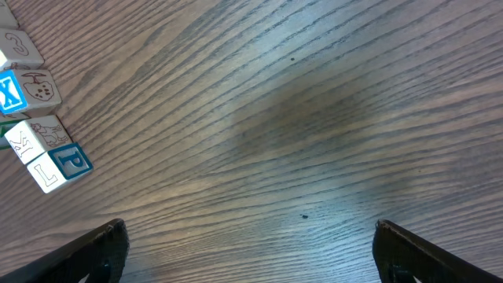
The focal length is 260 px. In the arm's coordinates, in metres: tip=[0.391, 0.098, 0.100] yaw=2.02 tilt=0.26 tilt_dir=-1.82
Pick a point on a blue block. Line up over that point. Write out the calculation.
Blue block: at (12, 101)
Going straight down, the gripper lands at: (277, 150)
Error right in the picture ≈ -0.209 m
Error up in the picture ≈ 0.036 m
Picture right, in the arm's axes = (cos(yaw), sin(yaw)) = (cos(2.02), sin(2.02)) = (-0.434, 0.901)
Picture up, in the arm's axes = (-sin(yaw), cos(yaw)) = (-0.901, -0.434)
Move = error right * picture right + error up * picture up = -0.209 * (-0.434, 0.901) + 0.036 * (-0.901, -0.434) = (0.058, -0.204) m
New position = tip + move = (0.391, 0.098) + (0.058, -0.204) = (0.449, -0.106) m
Distance to move = sqrt(0.058^2 + (-0.204)^2) = 0.212 m
Lined up already (within 0.02 m)? 0.212 >= 0.02, so no
